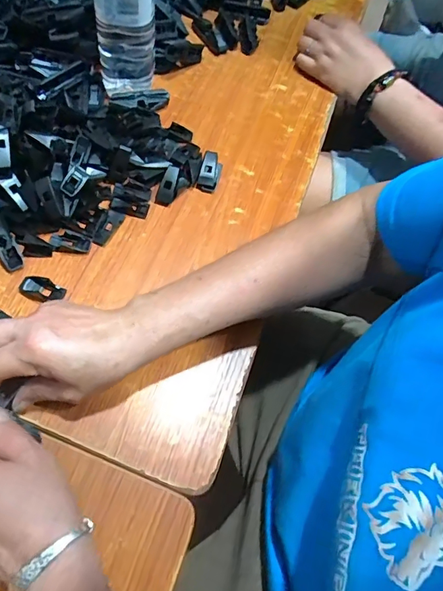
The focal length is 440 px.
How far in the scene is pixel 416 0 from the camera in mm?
1038

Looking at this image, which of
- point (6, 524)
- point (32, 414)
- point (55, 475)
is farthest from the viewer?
point (32, 414)

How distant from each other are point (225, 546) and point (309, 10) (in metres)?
0.742

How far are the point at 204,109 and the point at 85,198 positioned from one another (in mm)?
207

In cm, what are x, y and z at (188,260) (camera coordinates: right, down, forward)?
(-3.5, -3.7, 44.9)

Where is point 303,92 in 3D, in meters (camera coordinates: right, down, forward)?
(0.109, -0.275, 0.585)

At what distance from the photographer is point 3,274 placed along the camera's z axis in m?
0.411

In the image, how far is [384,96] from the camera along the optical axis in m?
0.558

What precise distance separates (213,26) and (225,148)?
8.78 inches

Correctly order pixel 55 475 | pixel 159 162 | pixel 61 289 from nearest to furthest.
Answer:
pixel 55 475
pixel 61 289
pixel 159 162

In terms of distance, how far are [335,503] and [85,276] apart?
0.932ft

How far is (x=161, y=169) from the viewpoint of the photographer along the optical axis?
18.63 inches

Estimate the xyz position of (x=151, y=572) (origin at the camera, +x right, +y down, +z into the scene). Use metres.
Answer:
(-0.052, 0.200, 0.335)

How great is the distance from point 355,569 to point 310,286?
192 millimetres

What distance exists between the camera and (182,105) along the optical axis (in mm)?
539

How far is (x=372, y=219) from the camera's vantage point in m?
0.357

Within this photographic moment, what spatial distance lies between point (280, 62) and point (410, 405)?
51.0 cm

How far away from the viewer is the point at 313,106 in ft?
1.891

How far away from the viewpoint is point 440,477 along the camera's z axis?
0.244 metres

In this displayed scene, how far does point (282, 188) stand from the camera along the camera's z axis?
20.05 inches

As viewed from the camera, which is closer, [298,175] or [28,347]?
[28,347]

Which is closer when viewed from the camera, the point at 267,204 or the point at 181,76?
the point at 267,204

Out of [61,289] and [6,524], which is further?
[61,289]
